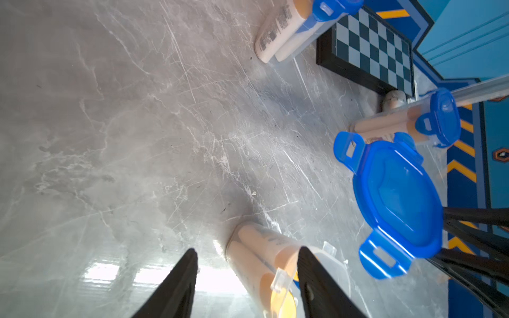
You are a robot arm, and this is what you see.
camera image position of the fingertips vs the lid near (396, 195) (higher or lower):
lower
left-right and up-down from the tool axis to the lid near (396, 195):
right 11.3 cm; up 0.1 cm
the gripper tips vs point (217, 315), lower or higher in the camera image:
higher
